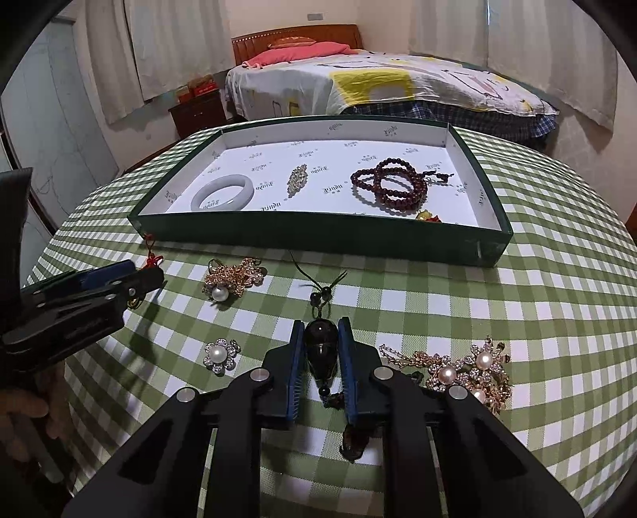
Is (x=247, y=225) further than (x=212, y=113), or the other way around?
(x=212, y=113)

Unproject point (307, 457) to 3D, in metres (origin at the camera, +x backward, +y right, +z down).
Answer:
(-0.090, -0.007, 0.090)

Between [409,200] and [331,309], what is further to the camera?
[409,200]

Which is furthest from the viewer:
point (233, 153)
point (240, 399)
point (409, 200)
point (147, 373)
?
point (233, 153)

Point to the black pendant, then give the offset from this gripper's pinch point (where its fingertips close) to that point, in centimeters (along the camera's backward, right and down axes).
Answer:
[320, 346], offset (2.0, -0.2, 0.0)

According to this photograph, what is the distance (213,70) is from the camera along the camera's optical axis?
59.15 inches

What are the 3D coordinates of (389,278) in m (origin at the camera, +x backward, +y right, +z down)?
(-0.150, 0.043, 0.007)

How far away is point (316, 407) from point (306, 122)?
0.32m

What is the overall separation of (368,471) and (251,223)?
161 mm

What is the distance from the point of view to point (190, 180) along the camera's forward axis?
0.889 feet

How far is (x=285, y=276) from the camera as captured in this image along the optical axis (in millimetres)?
161

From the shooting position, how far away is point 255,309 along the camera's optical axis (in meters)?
0.15

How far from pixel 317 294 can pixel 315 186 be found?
121 millimetres

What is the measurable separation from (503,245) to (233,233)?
0.19 metres

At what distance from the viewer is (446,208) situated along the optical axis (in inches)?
7.29

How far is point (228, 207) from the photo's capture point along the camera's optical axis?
208 mm

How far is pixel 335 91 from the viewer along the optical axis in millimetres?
406

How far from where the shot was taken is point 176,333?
14.0cm
